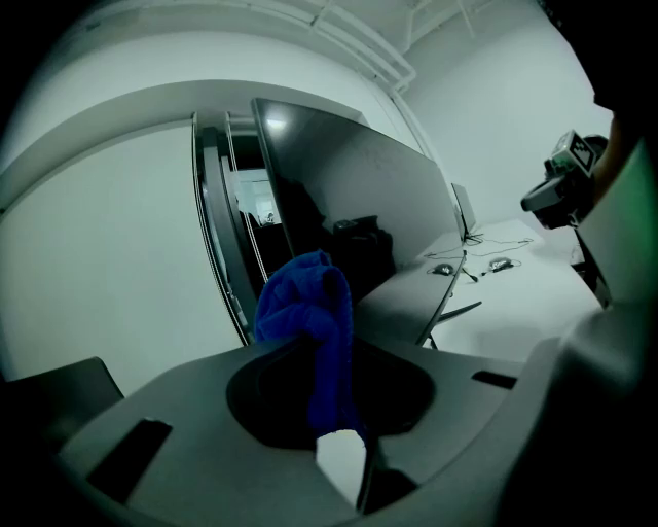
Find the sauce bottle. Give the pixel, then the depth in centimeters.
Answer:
I don't see the sauce bottle anywhere in the frame.
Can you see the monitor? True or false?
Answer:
true
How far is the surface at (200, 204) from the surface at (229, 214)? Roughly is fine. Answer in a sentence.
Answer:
As the crow flies, the surface at (200, 204) to the surface at (229, 214) is 13 cm.
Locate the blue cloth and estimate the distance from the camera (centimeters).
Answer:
(307, 319), 9 cm
